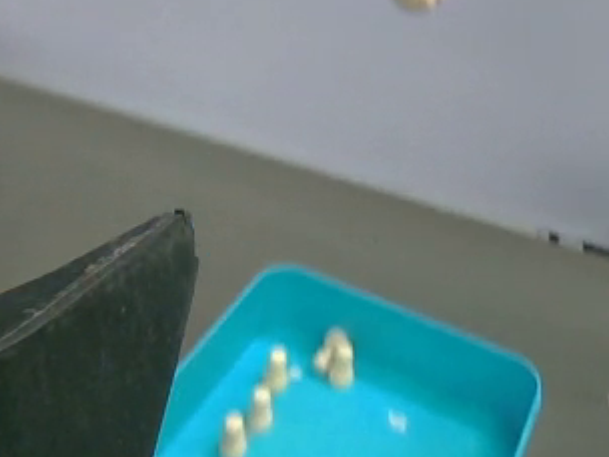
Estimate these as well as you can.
1. Does point 11,361 fall at a range of less than 7 centimeters from the camera?
A) Yes B) No
B
2. is point 433,295 further away than 80 centimeters from cam
A) No B) Yes
A
3. Point 11,431 — depth?
A) 5.8 centimeters B) 9.3 centimeters
B
